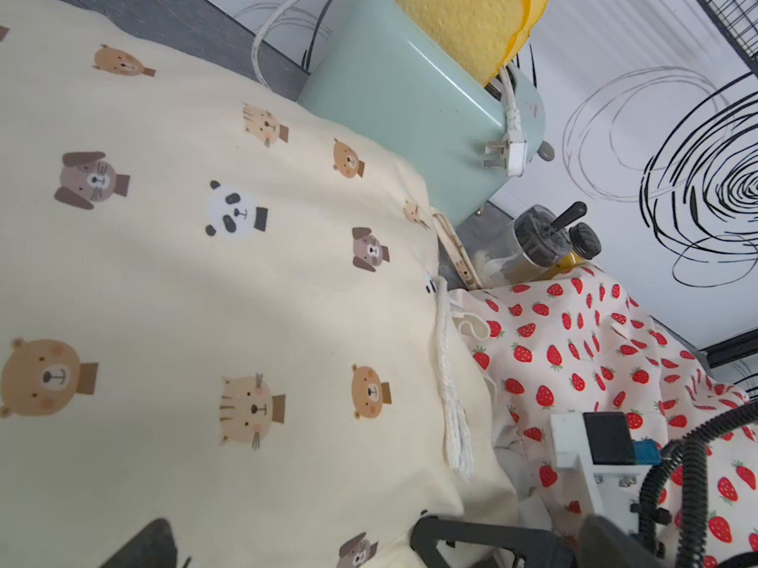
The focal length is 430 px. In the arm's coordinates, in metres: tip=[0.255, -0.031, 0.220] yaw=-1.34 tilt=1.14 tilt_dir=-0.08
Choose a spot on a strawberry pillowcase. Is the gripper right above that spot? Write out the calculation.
Strawberry pillowcase: pixel (574, 349)
Going straight down, the gripper lands at: (224, 547)
Gap right in the picture ≈ 0.325 m
Gap up in the picture ≈ 0.169 m
Picture right, in the arm's axes = (cos(yaw), sin(yaw)) = (cos(-1.34), sin(-1.34)) = (0.229, -0.973)
Picture up, in the arm's axes = (-sin(yaw), cos(yaw)) = (0.973, 0.229)
Move = gap right × picture right + gap up × picture up = 0.325 × (0.229, -0.973) + 0.169 × (0.973, 0.229) = (0.239, -0.278) m
New position = tip + move = (0.255, -0.031) + (0.239, -0.278) = (0.494, -0.309) m
Distance to move = √(0.239² + (-0.278)²) = 0.367 m
Lined up (within 0.02 m)? 0.367 ≥ 0.02, so no
